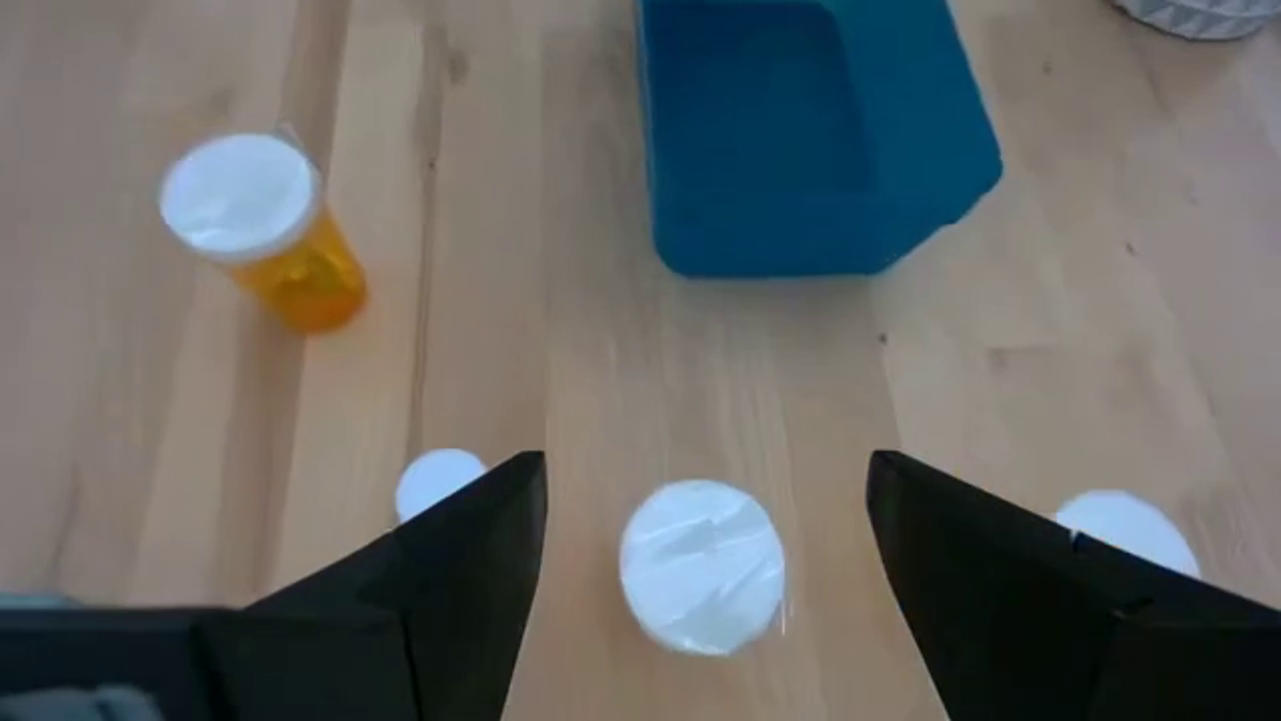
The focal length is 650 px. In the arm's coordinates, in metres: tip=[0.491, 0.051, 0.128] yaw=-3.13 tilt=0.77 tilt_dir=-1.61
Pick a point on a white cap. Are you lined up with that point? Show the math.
White cap: at (701, 567)
Spot straight below the gripper: (670, 536)
Offset right in the picture ≈ 0.008 m
Offset up in the picture ≈ -0.008 m
Picture right, in the arm's axes = (cos(yaw), sin(yaw)) = (cos(-3.13), sin(-3.13)) = (-1.000, -0.012)
Picture up, in the arm's axes = (-sin(yaw), cos(yaw)) = (0.012, -1.000)
Move = offset right × picture right + offset up × picture up = 0.008 × (-1.000, -0.012) + (-0.008) × (0.012, -1.000) = (-0.008, 0.008) m
New position = tip + move = (0.491, 0.051) + (-0.008, 0.008) = (0.483, 0.059) m
Distance to move = √((-0.008)² + 0.008²) = 0.011 m
Lined up (within 0.02 m)? 0.011 < 0.02, so yes
